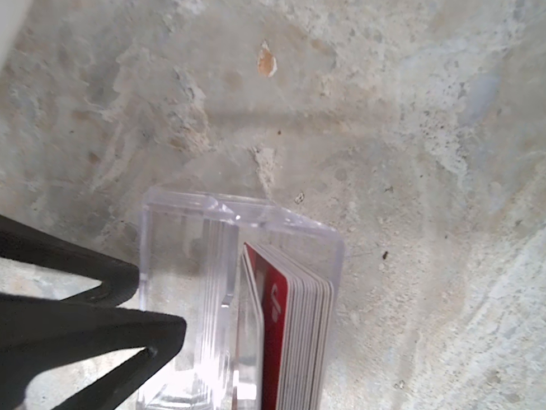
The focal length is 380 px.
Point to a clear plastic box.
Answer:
[179, 225]

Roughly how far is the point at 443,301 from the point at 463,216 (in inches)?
1.43

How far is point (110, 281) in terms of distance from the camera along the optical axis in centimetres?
15.9

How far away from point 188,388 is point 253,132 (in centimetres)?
12.1

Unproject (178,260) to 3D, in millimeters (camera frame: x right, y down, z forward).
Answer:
(-45, 26, 176)

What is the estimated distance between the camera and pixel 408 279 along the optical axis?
0.560ft

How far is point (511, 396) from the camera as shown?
0.171 meters

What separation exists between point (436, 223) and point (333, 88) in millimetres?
70

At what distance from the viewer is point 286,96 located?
16.9cm

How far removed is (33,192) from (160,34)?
90 mm

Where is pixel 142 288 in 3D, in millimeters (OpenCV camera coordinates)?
(-63, 39, 175)

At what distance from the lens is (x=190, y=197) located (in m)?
0.174

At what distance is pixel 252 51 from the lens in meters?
0.169

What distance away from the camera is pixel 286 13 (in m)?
0.167

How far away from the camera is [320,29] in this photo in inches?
6.57
